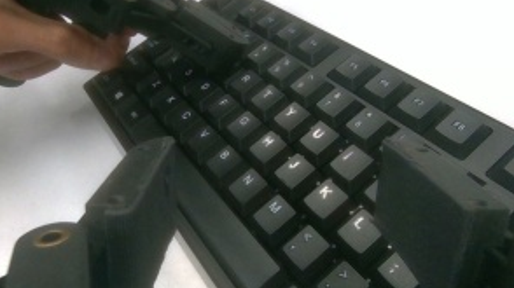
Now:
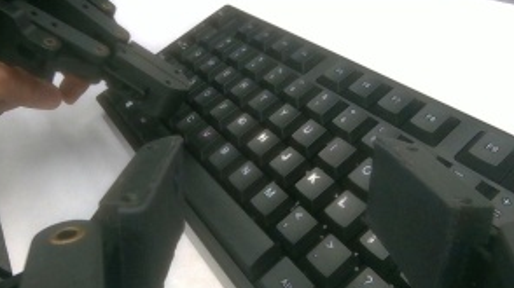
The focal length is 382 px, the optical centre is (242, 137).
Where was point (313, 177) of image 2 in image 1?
[325, 190]
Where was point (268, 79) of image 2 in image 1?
[273, 72]
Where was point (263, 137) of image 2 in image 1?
[267, 140]
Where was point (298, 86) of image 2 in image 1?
[306, 81]
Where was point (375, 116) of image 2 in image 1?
[394, 120]
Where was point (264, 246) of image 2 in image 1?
[268, 272]
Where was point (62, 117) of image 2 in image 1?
[46, 106]
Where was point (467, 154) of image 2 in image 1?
[501, 170]
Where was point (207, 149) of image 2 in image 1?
[204, 152]
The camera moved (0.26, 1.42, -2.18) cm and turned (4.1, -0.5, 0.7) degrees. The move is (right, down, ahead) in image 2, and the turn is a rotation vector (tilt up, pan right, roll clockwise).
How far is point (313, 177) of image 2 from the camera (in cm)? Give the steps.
Same point in image 1: (325, 190)
Lens distortion: small
Corrected for the turn = (325, 190) rotated by (-4.1, 0.5, -0.7) degrees = (330, 217)
Disparity in y = 217 - 177 = 40 px
Pixels from centre = 217 - 137 = 80 px
Depth = (focal length * move down - pixels from centre * move ahead) / disparity = (382 * 1.42 - 80 * (-2.18)) / 40 = (542.44 - (-174.4)) / 40 = 716.84 / 40 = 17.9 cm
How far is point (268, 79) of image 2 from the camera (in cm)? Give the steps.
Same point in image 1: (273, 72)
Lens distortion: small
Corrected for the turn = (273, 72) rotated by (-4.1, 0.5, -0.7) degrees = (275, 99)
Disparity in y = 99 - 79 = 20 px
Pixels from centre = 99 - 137 = -38 px
Depth = (focal length * move down - pixels from centre * move ahead) / disparity = (382 * 1.42 - (-38) * (-2.18)) / 20 = (542.44 - 82.84) / 20 = 459.6 / 20 = 23.0 cm
